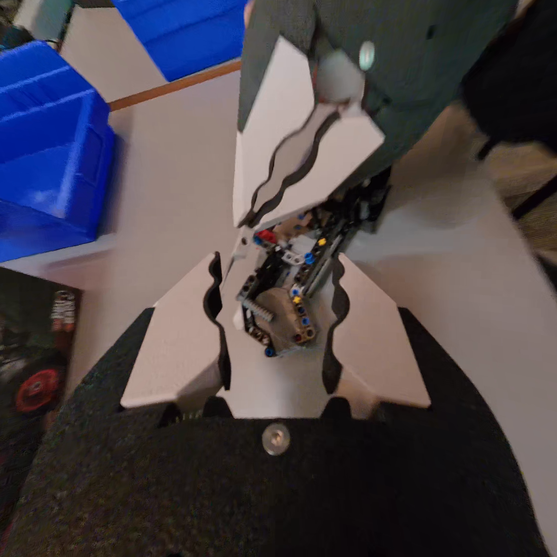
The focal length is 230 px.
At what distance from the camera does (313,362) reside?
0.645 ft

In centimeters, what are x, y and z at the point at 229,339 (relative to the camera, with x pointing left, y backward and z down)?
(4.5, -21.6, 5.6)

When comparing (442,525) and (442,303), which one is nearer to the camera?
(442,525)

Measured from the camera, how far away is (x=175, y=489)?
4.3cm

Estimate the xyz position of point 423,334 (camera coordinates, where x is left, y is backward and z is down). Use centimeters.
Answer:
(-5.0, -8.0, 1.9)

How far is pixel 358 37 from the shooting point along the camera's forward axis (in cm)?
9.0

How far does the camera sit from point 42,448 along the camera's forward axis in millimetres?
171

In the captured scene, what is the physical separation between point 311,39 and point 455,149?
219 mm

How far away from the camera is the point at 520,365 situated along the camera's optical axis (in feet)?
0.560

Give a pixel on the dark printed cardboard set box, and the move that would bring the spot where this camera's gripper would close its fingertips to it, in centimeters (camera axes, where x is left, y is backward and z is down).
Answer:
(33,355), offset (21.6, -5.4, 8.3)

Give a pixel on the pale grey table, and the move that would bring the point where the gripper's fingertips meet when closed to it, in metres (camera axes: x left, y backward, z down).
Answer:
(168, 168), offset (0.142, -0.151, -0.128)

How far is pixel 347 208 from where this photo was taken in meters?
0.180

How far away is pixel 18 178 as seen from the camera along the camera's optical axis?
1.147 feet

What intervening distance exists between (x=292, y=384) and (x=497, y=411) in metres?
0.146

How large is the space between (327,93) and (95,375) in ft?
0.543

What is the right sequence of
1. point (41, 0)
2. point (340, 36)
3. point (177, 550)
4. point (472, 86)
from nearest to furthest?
point (177, 550)
point (340, 36)
point (472, 86)
point (41, 0)

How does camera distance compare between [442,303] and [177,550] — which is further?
[442,303]

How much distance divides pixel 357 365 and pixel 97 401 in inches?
2.81

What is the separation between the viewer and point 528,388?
166mm
